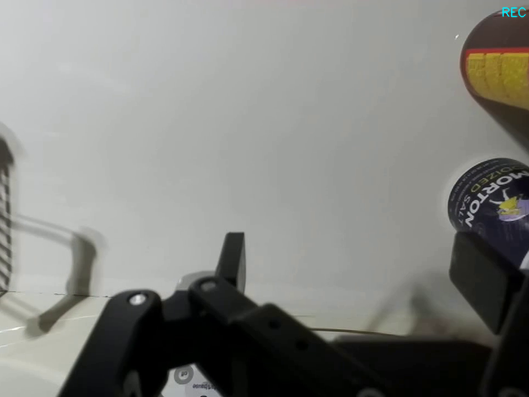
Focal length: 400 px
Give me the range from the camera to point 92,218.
~41.9 cm.
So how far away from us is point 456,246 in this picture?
~15.8 cm.
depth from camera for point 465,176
~36.7 cm.
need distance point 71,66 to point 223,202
~18.3 cm.
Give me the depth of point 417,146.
~36.7 cm.
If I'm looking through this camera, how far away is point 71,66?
~36.5 cm.
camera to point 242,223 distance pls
~40.8 cm.
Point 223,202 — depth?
~40.2 cm.
